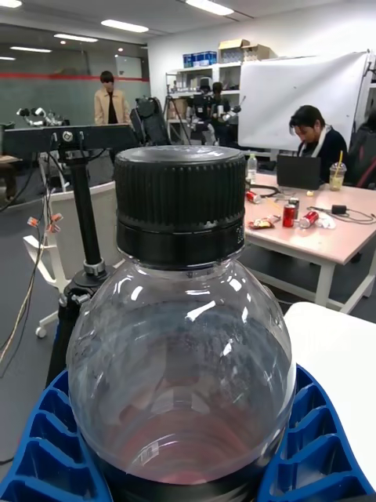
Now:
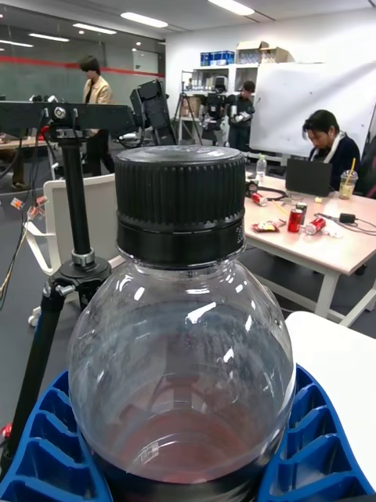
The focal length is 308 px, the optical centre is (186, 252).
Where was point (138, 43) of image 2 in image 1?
[120, 49]
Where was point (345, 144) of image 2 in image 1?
[331, 137]
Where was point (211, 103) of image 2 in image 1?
[197, 104]
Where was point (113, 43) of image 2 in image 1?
[95, 51]
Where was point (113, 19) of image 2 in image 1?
[94, 27]
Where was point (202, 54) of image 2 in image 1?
[185, 56]
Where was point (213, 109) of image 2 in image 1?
[200, 110]
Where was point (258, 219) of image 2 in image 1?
[253, 216]
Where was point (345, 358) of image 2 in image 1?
[345, 341]
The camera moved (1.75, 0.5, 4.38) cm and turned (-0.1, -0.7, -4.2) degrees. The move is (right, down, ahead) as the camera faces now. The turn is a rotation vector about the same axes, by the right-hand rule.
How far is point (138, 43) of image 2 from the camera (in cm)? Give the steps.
Match in image 1: (120, 49)
Lens distortion: small
Without the rotation = (120, 49) rotated by (0.1, 0.7, 4.2) degrees = (139, 45)
Disparity in y = 45 − 43 = 2 px, too small to triangulate
Depth ≈ 673.0 cm
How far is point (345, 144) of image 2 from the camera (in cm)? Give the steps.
Match in image 1: (331, 137)
Lens distortion: small
Without the rotation = (331, 137) rotated by (0.1, 0.7, 4.2) degrees = (344, 147)
Disparity in y = 147 − 144 = 3 px, too small to triangulate
Depth ≈ 222.4 cm
